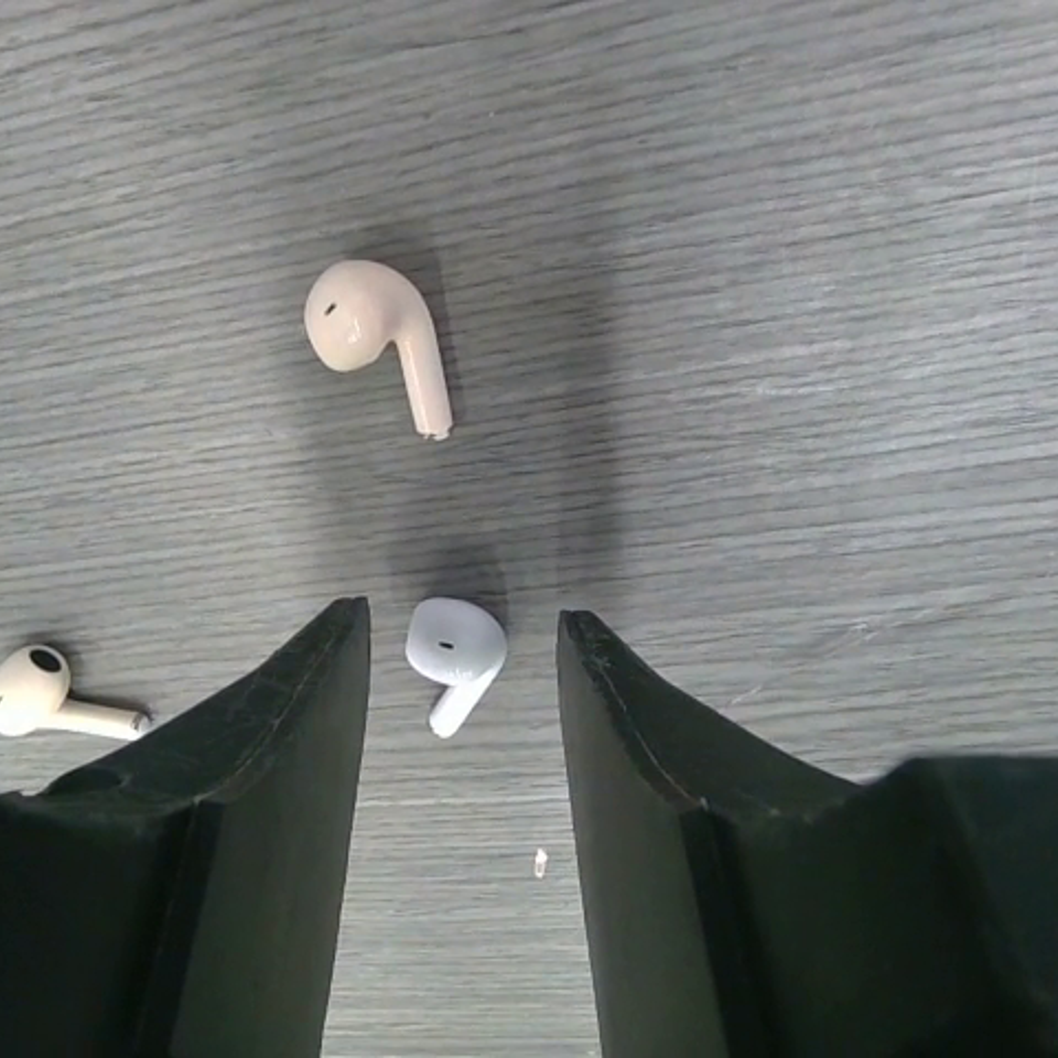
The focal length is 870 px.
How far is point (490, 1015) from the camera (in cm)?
21.0
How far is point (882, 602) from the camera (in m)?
0.149
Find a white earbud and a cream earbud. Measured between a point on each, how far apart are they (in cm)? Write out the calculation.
White earbud: at (362, 307), depth: about 12.6 cm
Cream earbud: at (23, 699), depth: about 16.8 cm
Gap across the image: about 9.8 cm
Depth gap = 16.8 - 12.6 = 4.2 cm
Total distance = sqrt(gap across the image^2 + depth gap^2) = sqrt(9.8^2 + 4.2^2) = 10.7 cm
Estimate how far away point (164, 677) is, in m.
0.176
